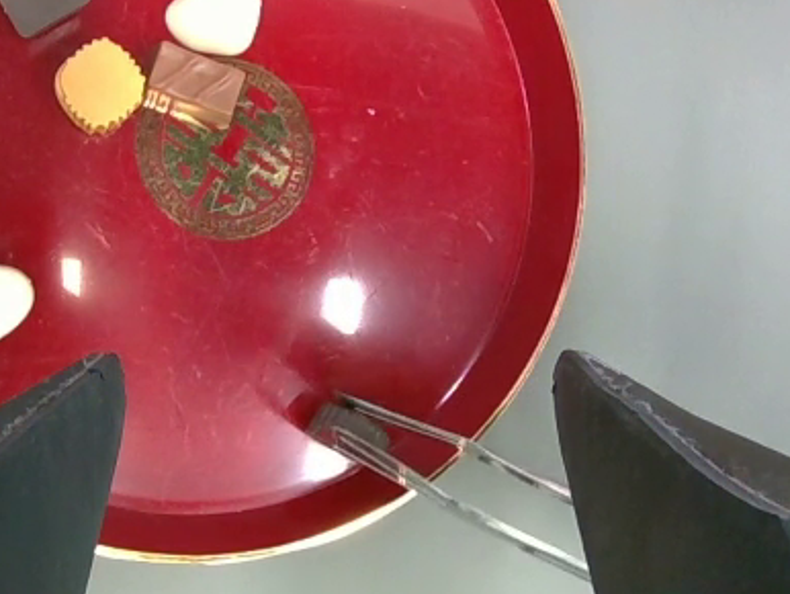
If arms enter from the left and right edges of the photo and the nearer arm always does the grasp, should the right arm take the tan block at pixel (195, 87)?
no
If you pull the tan block at pixel (195, 87) toward the centre of the photo, on which side of it are you, left or right?
right
